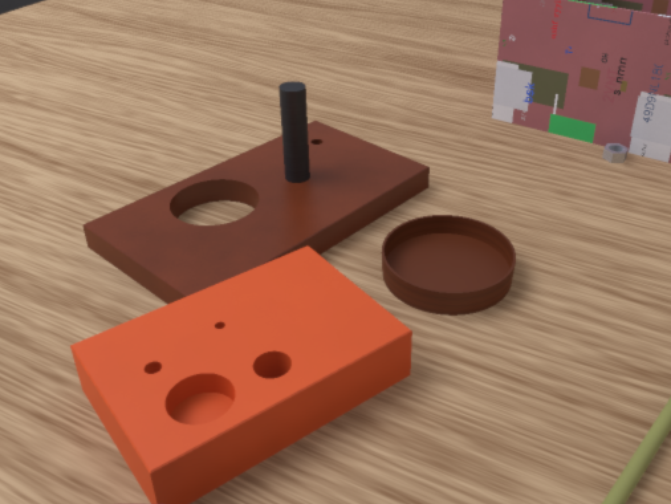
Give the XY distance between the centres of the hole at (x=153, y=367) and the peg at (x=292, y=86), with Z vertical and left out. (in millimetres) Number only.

157

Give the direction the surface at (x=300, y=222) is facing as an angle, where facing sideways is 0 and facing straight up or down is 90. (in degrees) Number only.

90

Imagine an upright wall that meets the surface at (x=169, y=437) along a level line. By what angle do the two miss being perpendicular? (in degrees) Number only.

0

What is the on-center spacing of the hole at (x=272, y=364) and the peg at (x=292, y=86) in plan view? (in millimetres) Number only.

151

